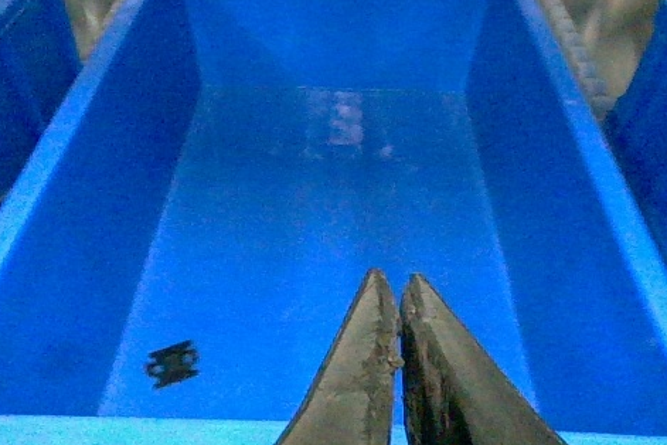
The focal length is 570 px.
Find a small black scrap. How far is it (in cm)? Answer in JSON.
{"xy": [173, 362], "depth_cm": 40.7}
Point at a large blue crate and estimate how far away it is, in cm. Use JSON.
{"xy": [249, 370], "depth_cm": 40.6}
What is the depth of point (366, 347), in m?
0.077
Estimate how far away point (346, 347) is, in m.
0.077
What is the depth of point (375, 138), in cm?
61.7
